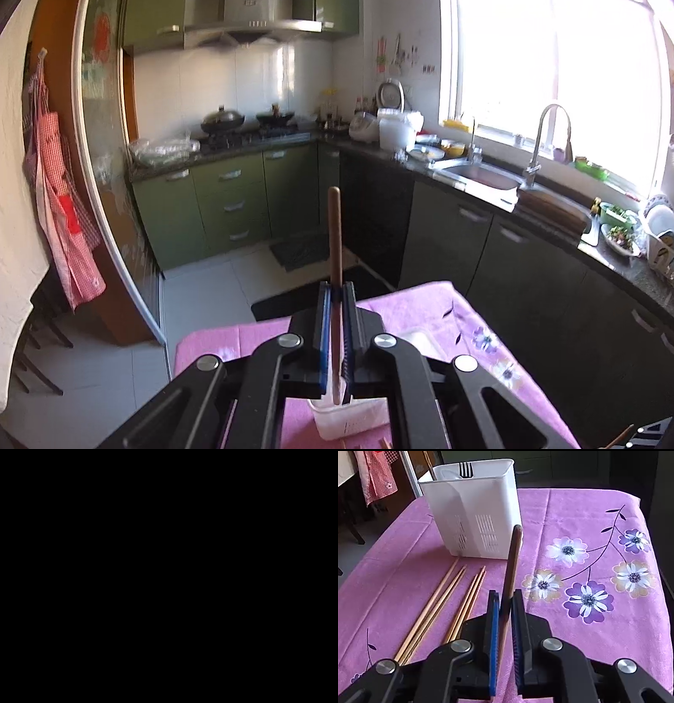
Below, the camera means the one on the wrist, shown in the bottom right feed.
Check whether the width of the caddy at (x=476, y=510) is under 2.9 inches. No.
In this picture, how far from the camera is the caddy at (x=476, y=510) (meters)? 0.352 meters.
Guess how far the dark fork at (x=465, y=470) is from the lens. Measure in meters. 0.377 meters.
